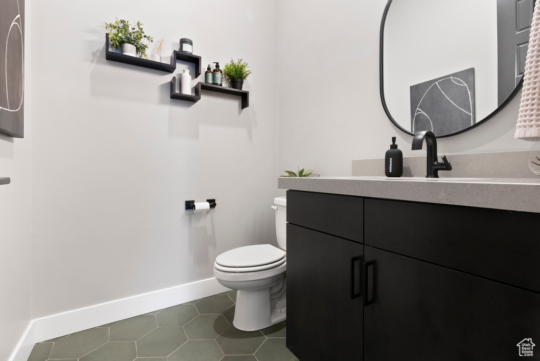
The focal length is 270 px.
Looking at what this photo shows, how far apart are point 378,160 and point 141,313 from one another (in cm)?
183

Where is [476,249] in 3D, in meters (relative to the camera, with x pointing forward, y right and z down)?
(0.65, 0.50, 0.17)

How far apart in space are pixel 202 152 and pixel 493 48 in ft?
5.81

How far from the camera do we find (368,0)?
5.40 feet

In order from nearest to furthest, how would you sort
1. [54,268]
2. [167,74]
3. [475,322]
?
1. [475,322]
2. [54,268]
3. [167,74]

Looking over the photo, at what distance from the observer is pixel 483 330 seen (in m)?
0.64

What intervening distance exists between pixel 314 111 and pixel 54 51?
5.53 feet

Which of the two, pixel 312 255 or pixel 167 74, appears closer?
pixel 312 255

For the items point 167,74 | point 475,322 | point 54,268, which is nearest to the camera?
point 475,322

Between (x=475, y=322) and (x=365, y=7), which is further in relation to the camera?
(x=365, y=7)

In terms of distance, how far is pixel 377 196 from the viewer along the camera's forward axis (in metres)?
0.88

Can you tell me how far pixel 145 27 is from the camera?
72.4 inches

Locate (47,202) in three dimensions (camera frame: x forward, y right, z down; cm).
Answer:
(157, -130, 13)

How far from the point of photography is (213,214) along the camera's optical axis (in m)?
2.13

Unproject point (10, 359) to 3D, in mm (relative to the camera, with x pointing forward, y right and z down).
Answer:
(1201, -1157, 797)

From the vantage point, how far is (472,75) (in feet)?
3.91

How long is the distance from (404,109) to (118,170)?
5.83 feet

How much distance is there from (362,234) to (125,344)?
1.45m

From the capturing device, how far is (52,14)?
1.57m

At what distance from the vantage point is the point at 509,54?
108cm

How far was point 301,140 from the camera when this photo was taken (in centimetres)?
218

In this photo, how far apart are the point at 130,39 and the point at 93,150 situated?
74cm

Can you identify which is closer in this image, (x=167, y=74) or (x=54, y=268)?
(x=54, y=268)
